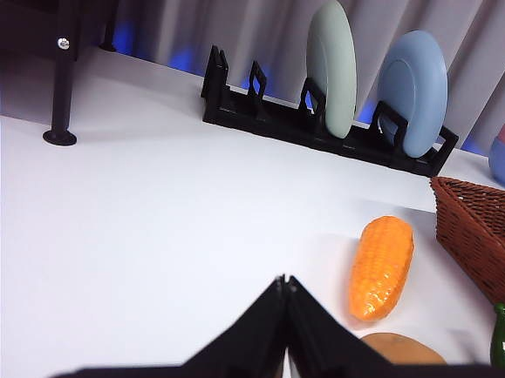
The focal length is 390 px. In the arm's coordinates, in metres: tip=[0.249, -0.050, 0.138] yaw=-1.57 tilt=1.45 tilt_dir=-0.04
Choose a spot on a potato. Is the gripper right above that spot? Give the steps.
Potato: at (402, 350)
Where the gripper would land: below the picture
Error right in the picture ≈ 0.086 m
Error up in the picture ≈ 0.049 m
Picture right, in the arm's axes = (cos(yaw), sin(yaw)) = (cos(-1.57), sin(-1.57)) = (0.001, -1.000)
Picture up, in the arm's axes = (-sin(yaw), cos(yaw)) = (1.000, 0.001)
Move = error right × picture right + error up × picture up = 0.086 × (0.001, -1.000) + 0.049 × (1.000, 0.001) = (0.049, -0.086) m
Goal = tip + move = (0.249, -0.050) + (0.049, -0.086) = (0.298, -0.136) m
Distance to move = √(0.049² + (-0.086)²) = 0.099 m
Lined up (within 0.02 m)? 0.099 ≥ 0.02, so no
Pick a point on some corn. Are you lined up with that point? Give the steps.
Corn: at (381, 266)
Where the gripper would land: below the picture
Error right in the picture ≈ 0.102 m
Error up in the picture ≈ 0.146 m
Picture right, in the arm's axes = (cos(yaw), sin(yaw)) = (cos(-1.57), sin(-1.57)) = (0.001, -1.000)
Picture up, in the arm's axes = (-sin(yaw), cos(yaw)) = (1.000, 0.001)
Move = error right × picture right + error up × picture up = 0.102 × (0.001, -1.000) + 0.146 × (1.000, 0.001) = (0.146, -0.102) m
Goal = tip + move = (0.249, -0.050) + (0.146, -0.102) = (0.395, -0.152) m
Distance to move = √(0.146² + (-0.102)²) = 0.178 m
Lined up (within 0.02 m)? 0.178 ≥ 0.02, so no
